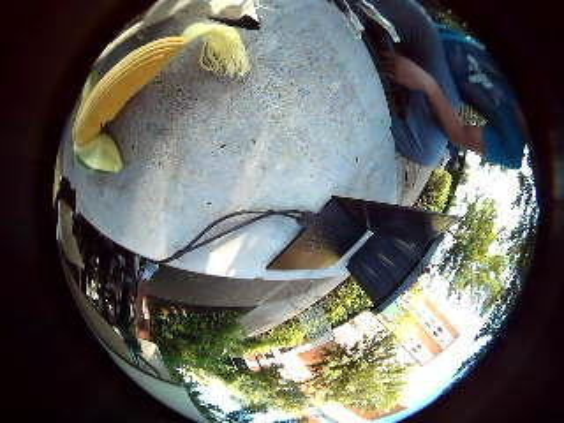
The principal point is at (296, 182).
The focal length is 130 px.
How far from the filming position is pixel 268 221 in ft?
0.78

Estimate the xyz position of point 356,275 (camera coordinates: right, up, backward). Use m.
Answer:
(0.313, -0.406, -0.560)

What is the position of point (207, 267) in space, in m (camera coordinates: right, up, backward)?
(-0.187, -0.155, -0.229)

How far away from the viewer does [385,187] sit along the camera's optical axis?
0.43 meters

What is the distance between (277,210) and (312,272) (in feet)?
1.37

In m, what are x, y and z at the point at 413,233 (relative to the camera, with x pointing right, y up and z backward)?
(0.309, -0.101, -0.260)

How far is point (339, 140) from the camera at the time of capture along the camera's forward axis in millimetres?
223

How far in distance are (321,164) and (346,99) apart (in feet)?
0.41

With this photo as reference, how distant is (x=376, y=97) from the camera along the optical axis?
21.6 centimetres

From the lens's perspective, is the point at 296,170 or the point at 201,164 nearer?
the point at 201,164

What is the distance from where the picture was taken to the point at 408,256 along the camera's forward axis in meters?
0.43

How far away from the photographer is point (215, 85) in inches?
4.05

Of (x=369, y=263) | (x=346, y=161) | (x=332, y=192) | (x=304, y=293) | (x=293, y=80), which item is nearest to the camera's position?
(x=293, y=80)

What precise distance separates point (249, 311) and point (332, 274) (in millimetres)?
2022

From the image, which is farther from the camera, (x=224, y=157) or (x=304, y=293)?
(x=304, y=293)

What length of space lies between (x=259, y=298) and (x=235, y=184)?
6.738 feet

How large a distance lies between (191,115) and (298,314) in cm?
498.0

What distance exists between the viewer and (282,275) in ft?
1.30

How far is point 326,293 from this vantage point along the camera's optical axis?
11.007ft

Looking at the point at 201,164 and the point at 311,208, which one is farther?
the point at 311,208

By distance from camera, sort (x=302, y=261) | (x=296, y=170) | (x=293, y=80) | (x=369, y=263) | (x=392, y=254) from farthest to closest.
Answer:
1. (x=369, y=263)
2. (x=392, y=254)
3. (x=302, y=261)
4. (x=296, y=170)
5. (x=293, y=80)

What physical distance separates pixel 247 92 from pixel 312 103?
0.09 m

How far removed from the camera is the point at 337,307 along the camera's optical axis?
3129 millimetres
